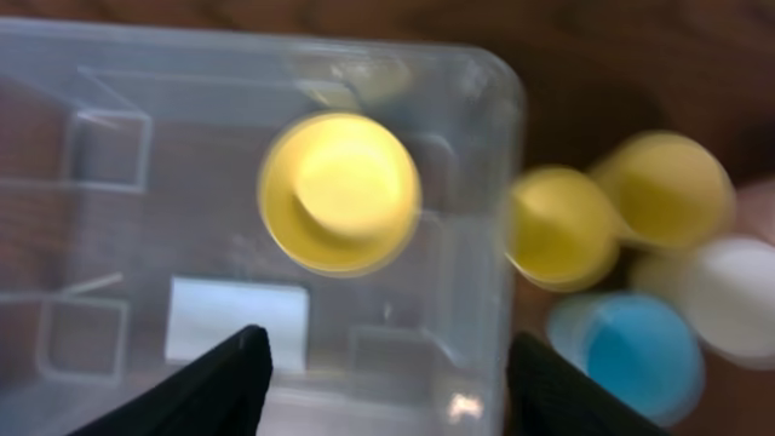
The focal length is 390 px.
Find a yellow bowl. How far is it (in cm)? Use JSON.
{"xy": [337, 177], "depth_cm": 33.2}
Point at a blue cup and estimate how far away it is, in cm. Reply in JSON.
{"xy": [620, 334], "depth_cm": 27.1}
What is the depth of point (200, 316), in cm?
34.7
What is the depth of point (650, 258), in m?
0.316
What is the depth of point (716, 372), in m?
0.333
